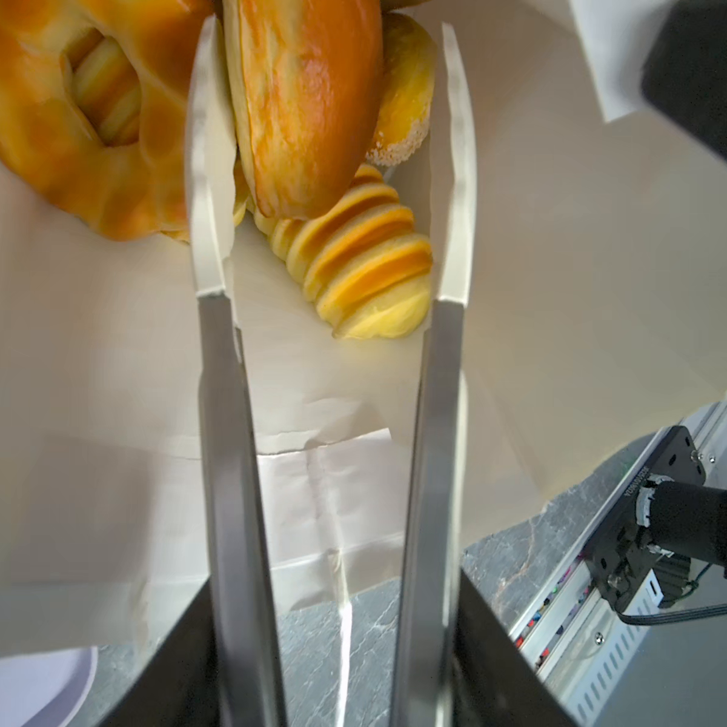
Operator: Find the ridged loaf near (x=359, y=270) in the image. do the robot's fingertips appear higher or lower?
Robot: In the image, the robot's fingertips appear lower than the ridged loaf near (x=359, y=270).
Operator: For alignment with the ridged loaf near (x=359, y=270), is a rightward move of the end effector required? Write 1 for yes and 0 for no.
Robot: 1
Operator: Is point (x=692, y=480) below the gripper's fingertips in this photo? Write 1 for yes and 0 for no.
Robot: 0.
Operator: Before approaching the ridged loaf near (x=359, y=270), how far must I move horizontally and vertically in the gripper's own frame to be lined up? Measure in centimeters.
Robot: The in-plane displacement from the gripper axis to the ridged loaf near (x=359, y=270) amounts to 2 centimeters to the right and 4 centimeters up.
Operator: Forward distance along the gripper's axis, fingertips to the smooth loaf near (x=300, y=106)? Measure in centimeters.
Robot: The forward distance from the fingertips along the gripper's pointing direction to the smooth loaf near (x=300, y=106) is 7 centimeters.
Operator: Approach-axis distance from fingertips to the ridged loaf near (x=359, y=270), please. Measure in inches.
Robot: The axial distance from the jaws to the ridged loaf near (x=359, y=270) is 4 inches.
